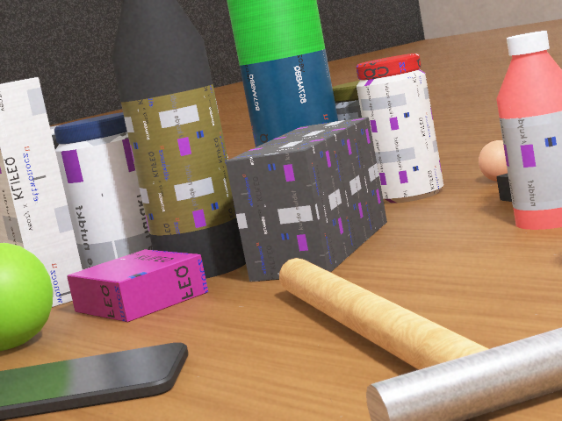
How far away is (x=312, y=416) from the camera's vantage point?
509mm

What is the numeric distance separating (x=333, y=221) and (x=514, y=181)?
0.465ft

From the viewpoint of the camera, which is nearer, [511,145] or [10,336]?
[10,336]

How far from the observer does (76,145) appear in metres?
0.891

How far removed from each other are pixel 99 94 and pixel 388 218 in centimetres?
297.7

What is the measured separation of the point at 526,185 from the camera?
794 mm

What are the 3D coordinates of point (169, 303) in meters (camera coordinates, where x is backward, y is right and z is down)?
(-0.777, -0.082, 0.069)

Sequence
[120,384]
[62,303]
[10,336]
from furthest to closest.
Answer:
[62,303] > [10,336] > [120,384]

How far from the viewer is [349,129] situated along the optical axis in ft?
2.829

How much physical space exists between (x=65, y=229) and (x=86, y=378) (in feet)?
0.853

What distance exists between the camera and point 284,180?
0.776 meters

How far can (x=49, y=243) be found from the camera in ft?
2.771

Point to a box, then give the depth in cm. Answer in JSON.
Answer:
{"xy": [137, 284], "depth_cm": 75.9}

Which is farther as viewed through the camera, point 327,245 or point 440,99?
point 440,99

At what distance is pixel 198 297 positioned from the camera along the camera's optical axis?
2.586 feet

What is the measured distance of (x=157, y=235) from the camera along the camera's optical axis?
33.58 inches

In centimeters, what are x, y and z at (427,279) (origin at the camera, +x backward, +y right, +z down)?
(-71.7, 9.9, 4.7)

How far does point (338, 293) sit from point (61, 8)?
3252mm
